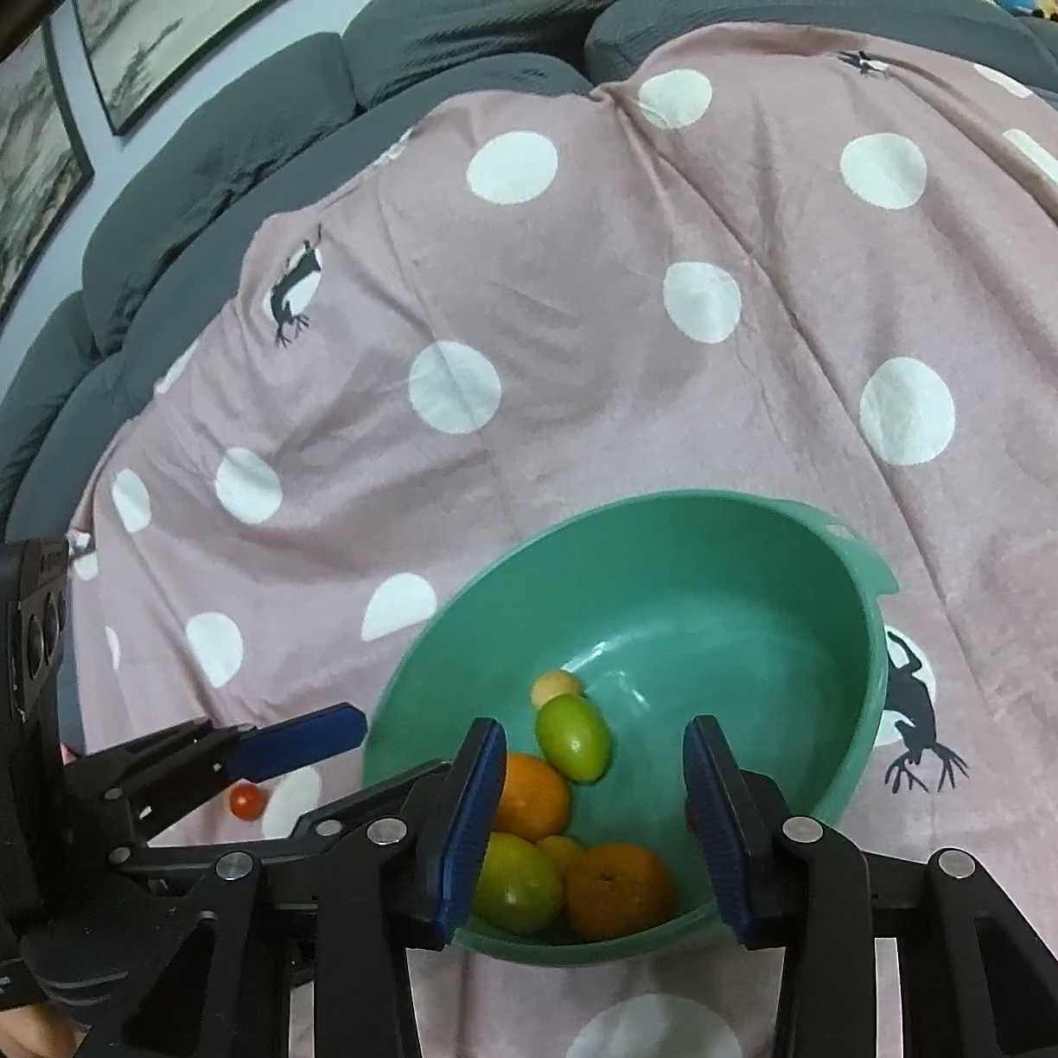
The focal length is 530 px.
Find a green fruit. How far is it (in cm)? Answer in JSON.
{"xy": [570, 731], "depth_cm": 23.5}
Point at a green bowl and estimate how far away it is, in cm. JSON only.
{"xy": [733, 606], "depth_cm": 25.9}
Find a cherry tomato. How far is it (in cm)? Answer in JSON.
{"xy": [244, 798], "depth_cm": 32.0}
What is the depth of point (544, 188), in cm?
29.8
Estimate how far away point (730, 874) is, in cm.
7.5
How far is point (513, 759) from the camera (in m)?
0.224
